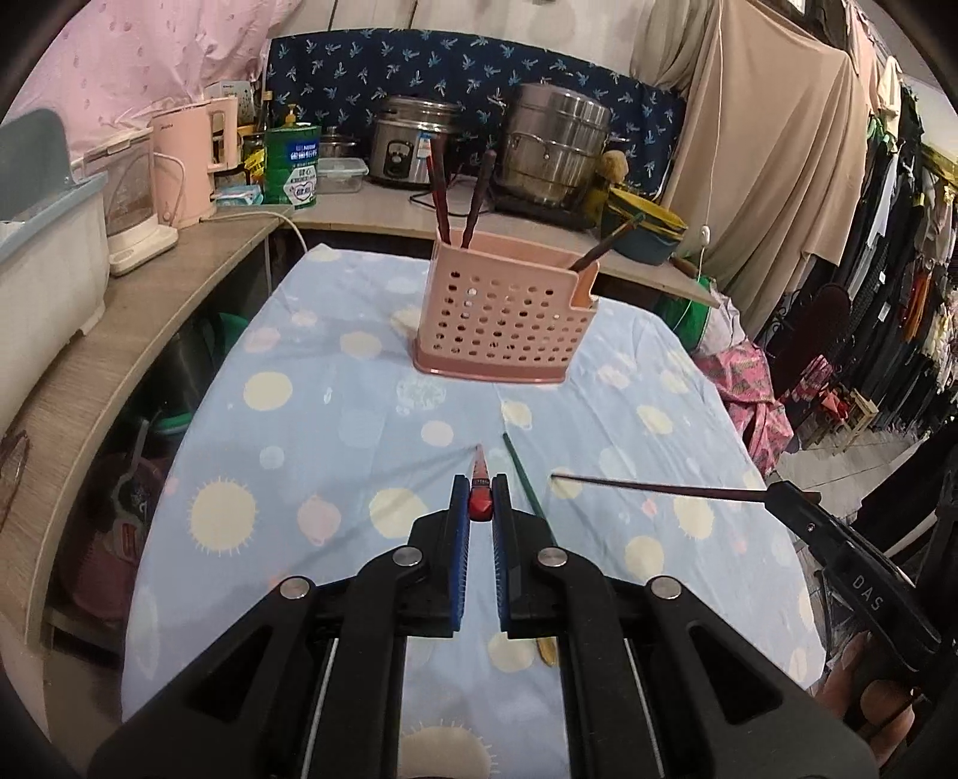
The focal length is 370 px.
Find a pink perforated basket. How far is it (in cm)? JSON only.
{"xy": [503, 309], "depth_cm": 35.7}
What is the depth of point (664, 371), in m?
0.526
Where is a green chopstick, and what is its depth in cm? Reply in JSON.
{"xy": [527, 488], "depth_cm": 31.7}
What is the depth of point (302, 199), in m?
0.640
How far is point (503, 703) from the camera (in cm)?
18.0
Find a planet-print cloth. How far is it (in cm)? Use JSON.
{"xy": [317, 444], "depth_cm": 29.7}
